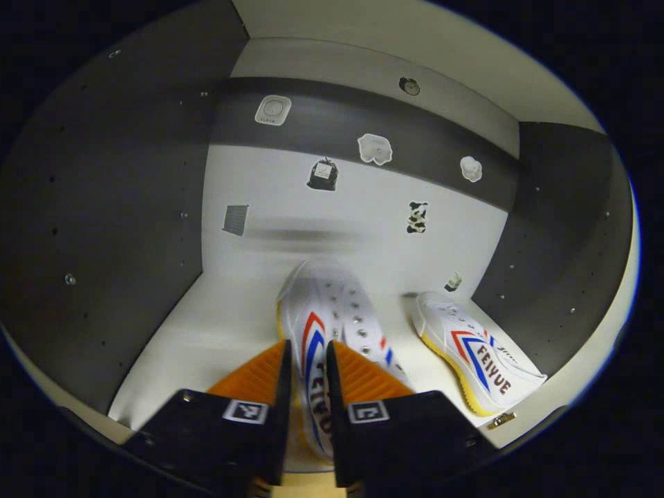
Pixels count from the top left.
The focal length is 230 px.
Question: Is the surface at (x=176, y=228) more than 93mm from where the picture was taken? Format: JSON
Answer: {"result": true}

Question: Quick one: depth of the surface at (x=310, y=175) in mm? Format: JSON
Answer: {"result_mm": 244}

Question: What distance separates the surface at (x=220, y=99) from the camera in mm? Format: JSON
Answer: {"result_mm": 182}

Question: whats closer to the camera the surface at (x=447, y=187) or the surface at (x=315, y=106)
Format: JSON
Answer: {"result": "surface at (x=315, y=106)"}

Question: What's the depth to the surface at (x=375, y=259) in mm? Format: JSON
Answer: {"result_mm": 306}

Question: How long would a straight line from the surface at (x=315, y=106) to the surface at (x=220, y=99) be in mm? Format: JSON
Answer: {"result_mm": 117}

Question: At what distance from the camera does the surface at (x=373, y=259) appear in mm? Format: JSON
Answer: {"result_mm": 305}

